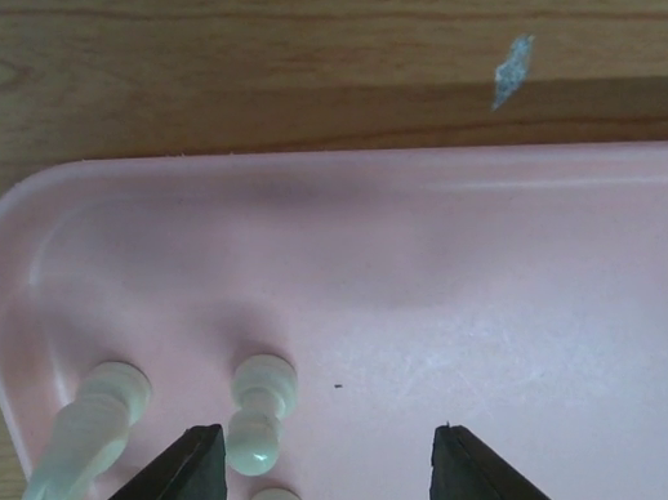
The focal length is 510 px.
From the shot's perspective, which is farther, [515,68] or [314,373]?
[314,373]

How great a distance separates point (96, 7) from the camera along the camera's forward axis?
99mm

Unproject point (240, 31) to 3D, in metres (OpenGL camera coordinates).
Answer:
(-0.018, 0.043, -0.100)

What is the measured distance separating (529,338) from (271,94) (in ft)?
0.266

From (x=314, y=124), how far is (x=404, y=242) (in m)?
0.032

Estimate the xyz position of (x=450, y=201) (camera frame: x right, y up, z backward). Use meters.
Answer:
(0.025, 0.010, -0.108)

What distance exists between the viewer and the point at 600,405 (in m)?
0.126

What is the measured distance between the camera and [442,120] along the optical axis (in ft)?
0.345

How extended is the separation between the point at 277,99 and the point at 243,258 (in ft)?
0.115

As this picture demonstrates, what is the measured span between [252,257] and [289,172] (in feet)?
0.076

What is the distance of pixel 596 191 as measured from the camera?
0.107 m

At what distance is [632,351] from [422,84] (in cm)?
8.1

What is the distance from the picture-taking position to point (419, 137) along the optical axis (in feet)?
0.349

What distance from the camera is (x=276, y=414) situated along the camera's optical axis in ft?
0.372

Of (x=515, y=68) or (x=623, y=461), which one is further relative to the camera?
(x=623, y=461)

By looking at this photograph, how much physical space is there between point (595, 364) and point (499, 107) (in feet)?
0.219

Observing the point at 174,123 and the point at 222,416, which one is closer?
the point at 174,123

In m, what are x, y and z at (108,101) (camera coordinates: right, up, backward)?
(-0.047, 0.031, -0.105)

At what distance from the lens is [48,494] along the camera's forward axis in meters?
0.091

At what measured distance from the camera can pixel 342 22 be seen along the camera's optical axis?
0.325 ft

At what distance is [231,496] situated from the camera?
0.139 metres
